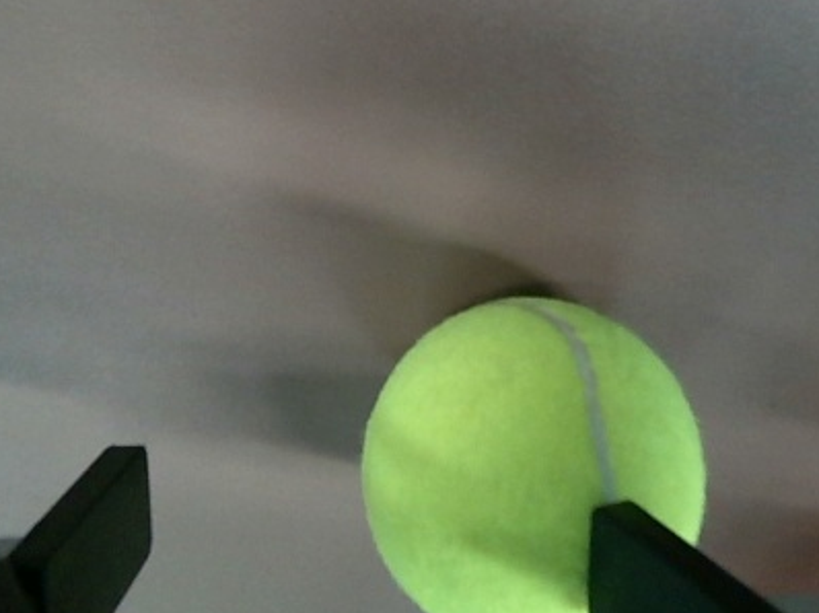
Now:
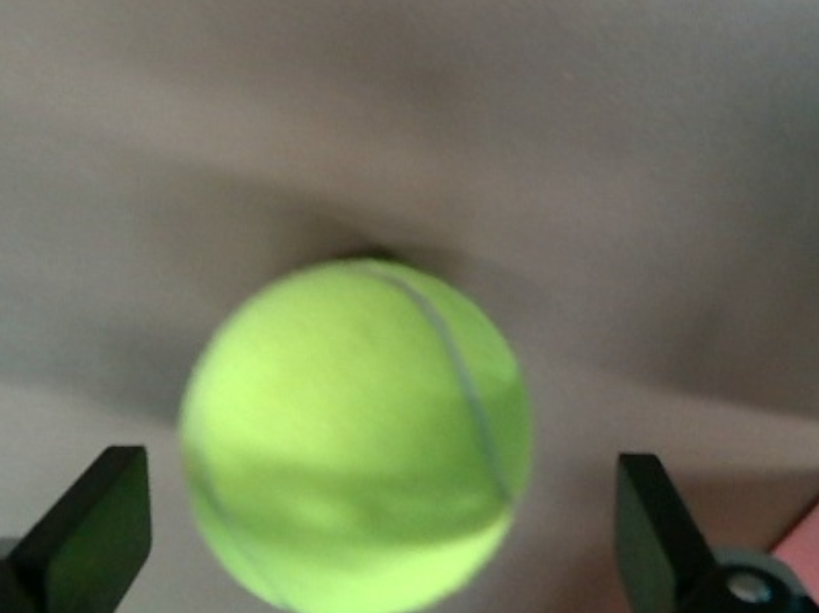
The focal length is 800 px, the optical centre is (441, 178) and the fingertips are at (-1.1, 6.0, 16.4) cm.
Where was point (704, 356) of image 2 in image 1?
out of view
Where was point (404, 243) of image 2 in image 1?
[578, 283]
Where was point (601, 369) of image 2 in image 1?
[773, 409]
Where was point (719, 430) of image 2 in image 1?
out of view
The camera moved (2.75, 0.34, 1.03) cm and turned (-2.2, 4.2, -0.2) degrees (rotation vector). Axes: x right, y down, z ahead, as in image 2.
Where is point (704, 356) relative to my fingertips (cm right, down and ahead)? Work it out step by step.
Match in image 1: out of view, so can't triangulate
Depth ~ 18.7 cm
Right of the camera = (x - centre x) * depth / focal length = (704 - 441) * 18.7 / 800 = 6.1 cm
Down from the camera = (y - centre y) * depth / focal length = (356 - 178) * 18.7 / 800 = 4.2 cm
Offset = (right, down, depth) - fingertips = (6.1, 4.2, 18.7) - (-1.1, 6.0, 16.4) = (7.2, -1.8, 2.3) cm
Between the fingers? no
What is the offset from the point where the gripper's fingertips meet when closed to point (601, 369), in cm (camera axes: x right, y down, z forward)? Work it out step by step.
Match in image 1: (773, 409)
Lens distortion: small
With the camera's turn undone = (773, 409) rotated by (2.2, -4.2, 0.2) degrees = (703, 371)
Disparity in x = 703 - 601 = 102 px
Pixels from centre = 703 - 441 = 262 px
Depth = (focal length * move right - pixels from centre * move ahead) / disparity = (800 * 2.75 - 262 * 1.03) / 102 = (2200 - 269.86) / 102 = 1930.14 / 102 = 18.9 cm
Right of the camera = (x - centre x) * depth / focal length = (601 - 441) * 18.9 / 800 = 3.8 cm
Down from the camera = (y - centre y) * depth / focal length = (369 - 178) * 18.9 / 800 = 4.5 cm
Offset = (right, down, depth) - fingertips = (3.8, 4.5, 18.9) - (-1.1, 6.0, 16.4) = (4.9, -1.5, 2.5) cm
Between the fingers? no
